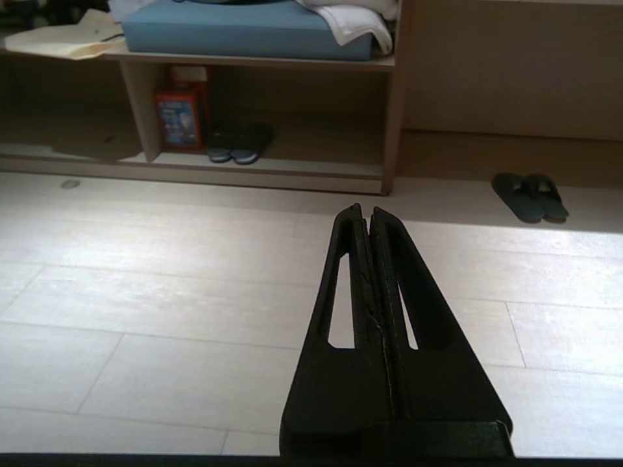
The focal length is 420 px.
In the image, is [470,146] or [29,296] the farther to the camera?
[470,146]

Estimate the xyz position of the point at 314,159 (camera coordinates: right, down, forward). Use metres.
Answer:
(0.012, -0.257, 1.453)

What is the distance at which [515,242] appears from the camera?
1202mm

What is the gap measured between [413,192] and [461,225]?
0.708ft

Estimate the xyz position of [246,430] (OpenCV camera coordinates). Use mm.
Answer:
(-121, 368, 788)

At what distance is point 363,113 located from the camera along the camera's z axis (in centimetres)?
171.8

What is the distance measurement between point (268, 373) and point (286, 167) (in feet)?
2.426

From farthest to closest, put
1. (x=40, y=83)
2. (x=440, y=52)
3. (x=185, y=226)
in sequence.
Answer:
(x=40, y=83) → (x=440, y=52) → (x=185, y=226)

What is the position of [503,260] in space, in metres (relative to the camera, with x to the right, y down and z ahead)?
(0.537, 0.075, 1.143)

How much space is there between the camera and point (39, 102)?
1.818 meters

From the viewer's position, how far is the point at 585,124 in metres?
1.661

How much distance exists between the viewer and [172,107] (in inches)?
56.24

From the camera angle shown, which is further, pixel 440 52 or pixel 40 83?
pixel 40 83

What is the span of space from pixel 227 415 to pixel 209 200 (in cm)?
75.4

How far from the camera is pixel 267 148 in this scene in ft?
4.961

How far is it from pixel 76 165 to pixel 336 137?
91.2 cm

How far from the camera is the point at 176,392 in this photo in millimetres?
850

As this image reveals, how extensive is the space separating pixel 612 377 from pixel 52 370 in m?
1.181

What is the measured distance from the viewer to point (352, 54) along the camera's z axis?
3.831ft

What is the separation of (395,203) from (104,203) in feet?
3.077

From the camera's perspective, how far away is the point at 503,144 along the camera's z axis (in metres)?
1.663

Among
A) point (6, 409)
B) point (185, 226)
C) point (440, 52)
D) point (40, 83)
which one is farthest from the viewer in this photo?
point (40, 83)
